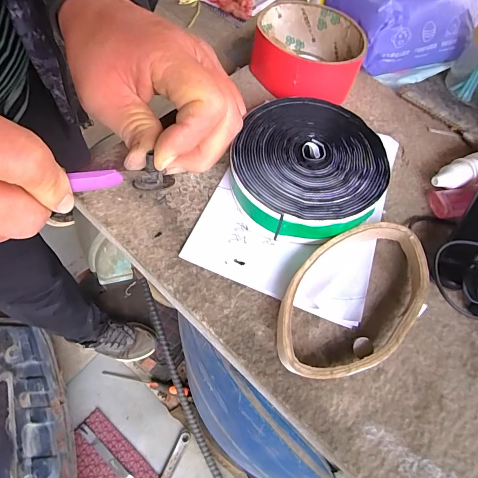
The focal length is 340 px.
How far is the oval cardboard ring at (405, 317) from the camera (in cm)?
18.5
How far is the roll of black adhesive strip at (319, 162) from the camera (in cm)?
21.5
